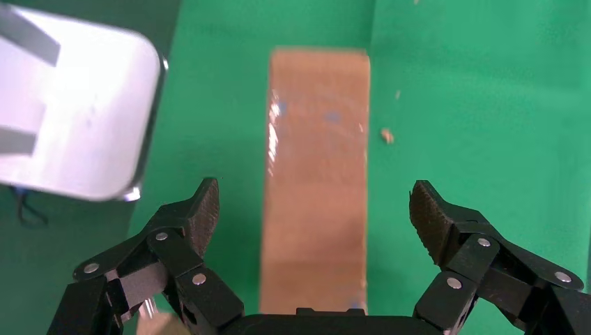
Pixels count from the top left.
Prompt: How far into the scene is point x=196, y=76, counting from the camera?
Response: approximately 456 mm

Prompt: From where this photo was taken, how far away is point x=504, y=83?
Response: approximately 445 mm

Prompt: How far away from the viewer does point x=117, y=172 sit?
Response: approximately 447 mm

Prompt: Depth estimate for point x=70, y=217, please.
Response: approximately 455 mm

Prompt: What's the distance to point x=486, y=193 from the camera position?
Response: approximately 424 mm

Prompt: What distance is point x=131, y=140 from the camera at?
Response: approximately 451 mm

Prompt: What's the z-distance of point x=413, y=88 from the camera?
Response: approximately 449 mm

